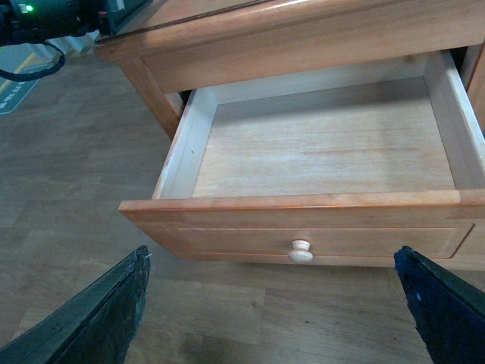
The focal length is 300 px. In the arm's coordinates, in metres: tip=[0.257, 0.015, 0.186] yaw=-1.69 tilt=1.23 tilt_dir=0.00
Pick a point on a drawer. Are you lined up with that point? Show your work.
Drawer: pixel (318, 148)
Going straight down, the gripper lands: below the image
Offset right in the image ~ 0.029 m
Offset up in the image ~ 0.263 m
Image right, in the arm's axes = (cos(yaw), sin(yaw)) = (cos(-1.69), sin(-1.69)) = (-0.119, -0.993)
Image up, in the arm's axes = (-sin(yaw), cos(yaw)) = (0.993, -0.119)
Move = offset right * image right + offset up * image up = 0.029 * (-0.119, -0.993) + 0.263 * (0.993, -0.119) = (0.258, -0.060) m
Goal = tip + move = (0.257, 0.015) + (0.258, -0.060) = (0.515, -0.045) m
Distance to move = sqrt(0.258**2 + (-0.060)**2) = 0.265 m
Lined up (within 0.02 m)? 0.265 >= 0.02, so no
